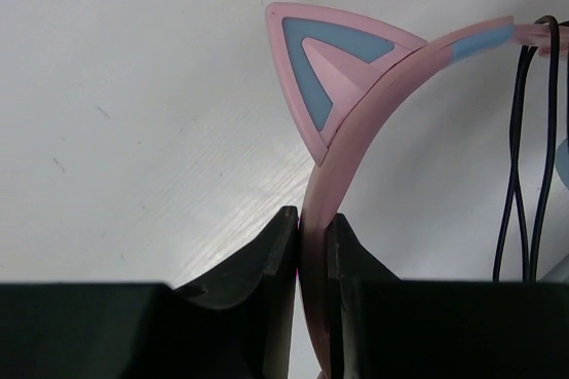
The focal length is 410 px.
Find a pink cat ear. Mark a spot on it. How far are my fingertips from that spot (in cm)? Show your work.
Where the fingertips would meet: at (312, 218), depth ≈ 14.9 cm
Pink cat ear: at (332, 53), depth ≈ 13.1 cm
Forward = object depth - fingertip depth = 13.1 - 14.9 = -1.8 cm
Right of the fingertips ≈ 0.7 cm
Down from the fingertips ≈ -5.5 cm
Distance = √(forward² + right² + down²) = √((-1.8)² + 0.7² + (-5.5)²) = 5.8 cm
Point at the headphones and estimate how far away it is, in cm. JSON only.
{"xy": [347, 67], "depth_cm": 13.1}
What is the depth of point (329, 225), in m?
0.132
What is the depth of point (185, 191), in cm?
36.4
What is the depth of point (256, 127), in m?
0.360
